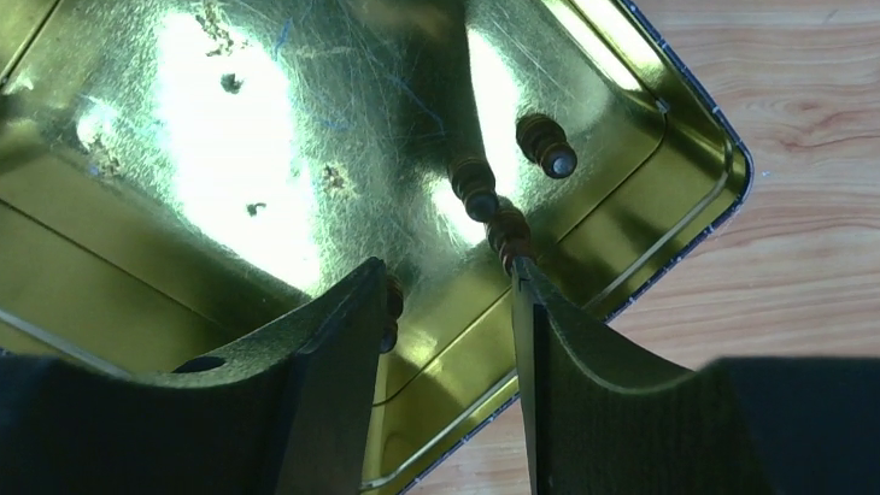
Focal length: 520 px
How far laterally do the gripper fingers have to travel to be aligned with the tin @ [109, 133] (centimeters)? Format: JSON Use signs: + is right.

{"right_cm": -10.7}

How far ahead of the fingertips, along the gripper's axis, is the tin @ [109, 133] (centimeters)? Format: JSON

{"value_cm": 3.9}

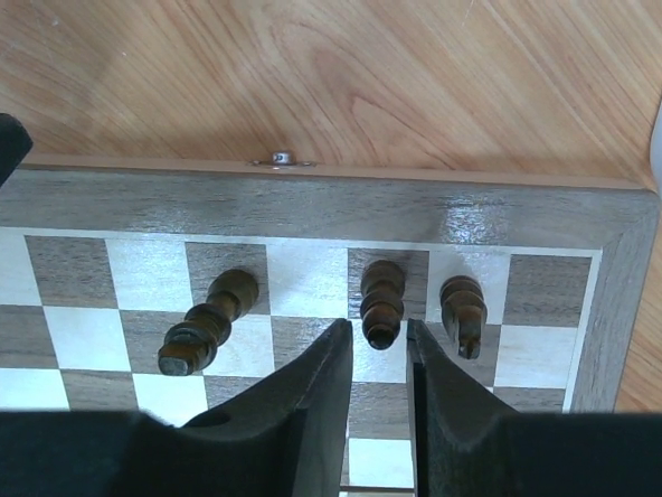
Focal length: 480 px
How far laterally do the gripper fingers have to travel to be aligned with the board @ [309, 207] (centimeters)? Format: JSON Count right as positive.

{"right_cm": -2.7}

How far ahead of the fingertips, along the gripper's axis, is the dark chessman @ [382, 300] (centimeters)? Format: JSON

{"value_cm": 1.4}

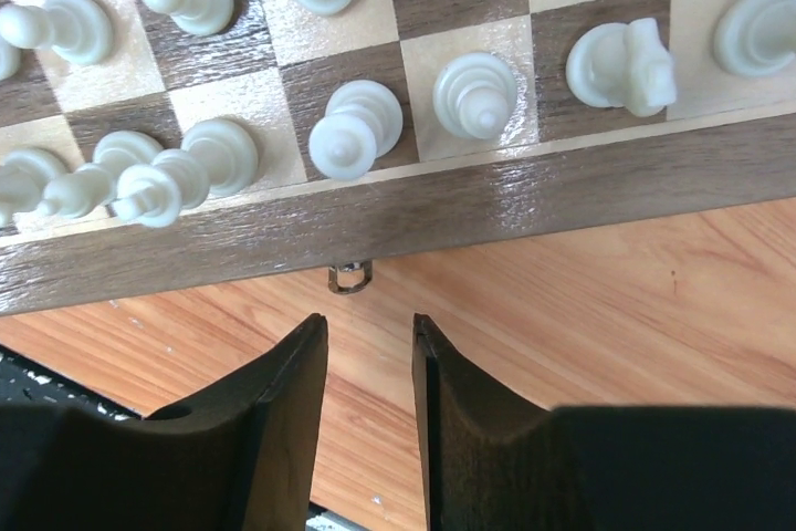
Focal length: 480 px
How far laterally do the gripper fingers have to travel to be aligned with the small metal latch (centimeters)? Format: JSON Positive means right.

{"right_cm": -0.7}

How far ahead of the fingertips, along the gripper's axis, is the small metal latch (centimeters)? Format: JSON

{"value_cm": 1.8}

